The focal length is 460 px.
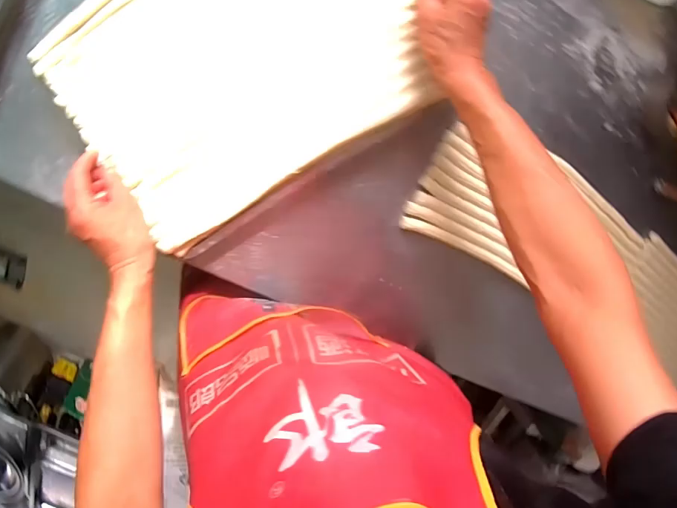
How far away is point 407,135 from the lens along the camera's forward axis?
1.716 feet

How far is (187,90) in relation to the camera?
0.443 m

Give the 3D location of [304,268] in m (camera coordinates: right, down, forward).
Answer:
(-0.046, 0.019, 0.605)

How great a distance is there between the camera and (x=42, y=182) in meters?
0.499

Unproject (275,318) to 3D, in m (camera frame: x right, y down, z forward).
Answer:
(-0.072, 0.072, 0.508)

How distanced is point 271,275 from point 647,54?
2.192 ft

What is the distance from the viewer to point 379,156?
1.766 feet

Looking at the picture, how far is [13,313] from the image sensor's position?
1.275 meters

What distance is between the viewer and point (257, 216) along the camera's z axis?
527mm

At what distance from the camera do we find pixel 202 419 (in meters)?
0.409

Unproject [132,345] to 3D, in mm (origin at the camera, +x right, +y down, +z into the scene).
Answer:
(-197, 82, 396)

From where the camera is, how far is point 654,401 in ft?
0.752

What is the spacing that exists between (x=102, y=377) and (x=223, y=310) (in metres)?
0.209

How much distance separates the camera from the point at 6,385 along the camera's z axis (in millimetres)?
1029

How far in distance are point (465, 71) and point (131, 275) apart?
1.228 ft

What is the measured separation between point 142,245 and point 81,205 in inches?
3.01
